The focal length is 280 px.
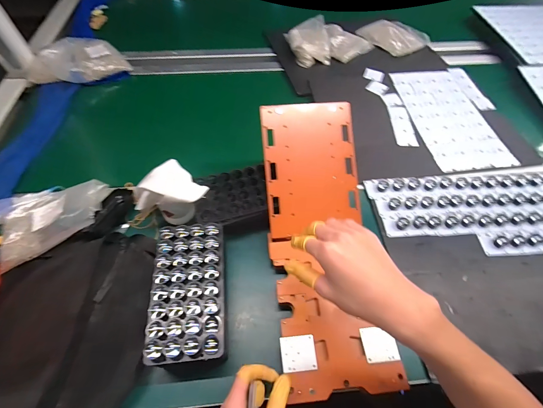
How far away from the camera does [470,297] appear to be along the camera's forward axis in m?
0.466

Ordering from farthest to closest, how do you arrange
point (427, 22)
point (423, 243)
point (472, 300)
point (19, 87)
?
point (427, 22) → point (19, 87) → point (423, 243) → point (472, 300)

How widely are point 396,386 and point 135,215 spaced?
524mm

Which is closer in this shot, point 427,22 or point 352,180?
point 352,180

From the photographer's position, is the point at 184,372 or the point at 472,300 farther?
the point at 472,300

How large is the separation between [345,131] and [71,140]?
0.769 meters

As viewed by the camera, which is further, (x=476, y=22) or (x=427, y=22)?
(x=427, y=22)

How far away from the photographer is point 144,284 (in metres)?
0.457

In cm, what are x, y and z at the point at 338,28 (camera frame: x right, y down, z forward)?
(22.0, -57.0, 90.6)

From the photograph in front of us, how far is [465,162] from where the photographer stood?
630mm

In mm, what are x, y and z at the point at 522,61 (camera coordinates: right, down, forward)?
(718, -409, 796)

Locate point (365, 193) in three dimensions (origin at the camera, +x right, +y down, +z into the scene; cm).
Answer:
(19.6, -2.2, 58.2)

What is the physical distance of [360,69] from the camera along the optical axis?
0.798 m

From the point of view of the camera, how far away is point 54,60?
29.59 inches

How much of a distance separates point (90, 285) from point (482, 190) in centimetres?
74.7

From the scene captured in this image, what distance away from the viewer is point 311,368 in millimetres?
389

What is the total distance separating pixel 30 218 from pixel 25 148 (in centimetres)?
21.4

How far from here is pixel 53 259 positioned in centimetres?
44.5

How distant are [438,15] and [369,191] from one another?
2.956 feet

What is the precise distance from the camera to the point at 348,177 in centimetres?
49.6

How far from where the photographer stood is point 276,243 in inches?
19.23

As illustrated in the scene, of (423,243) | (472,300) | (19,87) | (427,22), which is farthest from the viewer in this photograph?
(427,22)

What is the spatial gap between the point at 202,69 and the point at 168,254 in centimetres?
64.1
